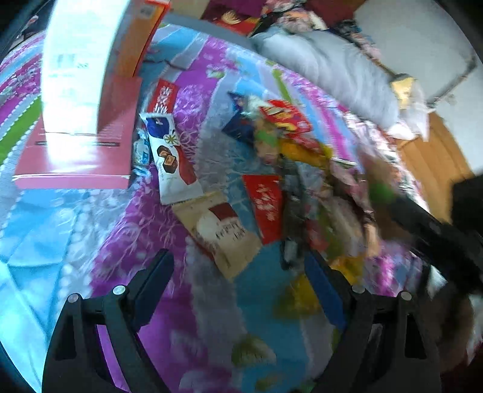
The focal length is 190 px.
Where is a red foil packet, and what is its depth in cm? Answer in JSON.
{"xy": [266, 206], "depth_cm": 20.3}
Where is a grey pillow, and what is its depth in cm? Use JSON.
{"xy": [326, 73], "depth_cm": 63.3}
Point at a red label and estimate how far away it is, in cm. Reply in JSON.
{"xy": [224, 211], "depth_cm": 17.6}
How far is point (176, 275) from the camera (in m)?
0.12
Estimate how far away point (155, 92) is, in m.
0.20
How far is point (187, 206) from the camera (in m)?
0.16
